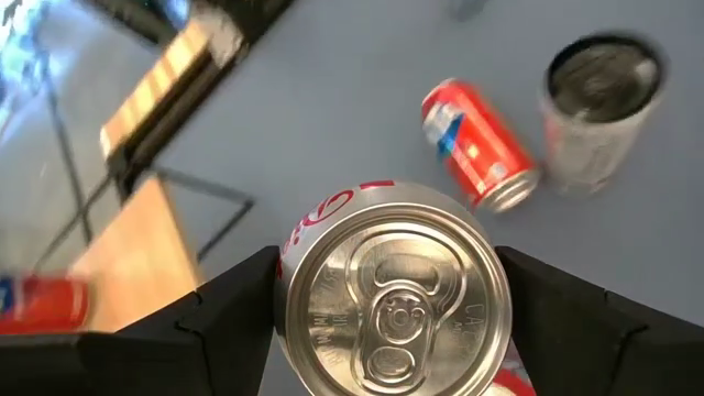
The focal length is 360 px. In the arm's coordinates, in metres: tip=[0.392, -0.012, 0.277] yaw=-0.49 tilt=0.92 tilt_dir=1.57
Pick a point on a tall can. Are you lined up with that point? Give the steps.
Tall can: pixel (595, 108)
Going straight down, the gripper lands at: (388, 263)
Gap right in the picture ≈ 0.078 m
Gap up in the picture ≈ 0.095 m
Picture right, in the arm's axes = (cos(yaw), sin(yaw)) = (cos(-0.49), sin(-0.49)) = (0.882, -0.471)
Picture up, in the arm's axes = (-sin(yaw), cos(yaw)) = (0.471, 0.882)
Move = gap right · picture right + gap up · picture up = 0.078 · (0.882, -0.471) + 0.095 · (0.471, 0.882) = (0.114, 0.047) m
Goal = tip + move = (0.392, -0.012) + (0.114, 0.047) = (0.506, 0.035) m
Distance to move = √(0.114² + 0.047²) = 0.123 m
Lined up (within 0.02 m)? 0.123 ≥ 0.02, so no
